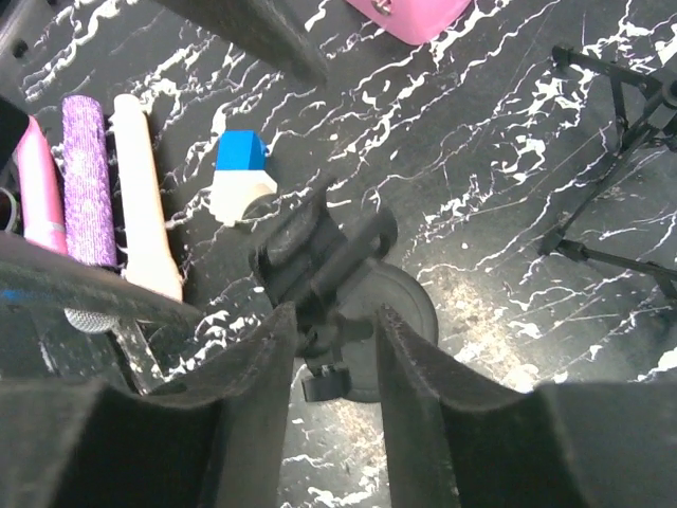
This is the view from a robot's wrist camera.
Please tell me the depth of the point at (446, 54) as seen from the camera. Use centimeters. 37.8 centimeters
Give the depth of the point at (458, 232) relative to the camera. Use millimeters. 347 millimeters
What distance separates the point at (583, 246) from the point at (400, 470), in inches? 10.9 inches
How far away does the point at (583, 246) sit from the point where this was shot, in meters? 0.305 meters
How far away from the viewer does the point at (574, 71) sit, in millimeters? 350 millimeters
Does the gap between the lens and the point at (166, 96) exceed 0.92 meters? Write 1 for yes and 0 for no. 0
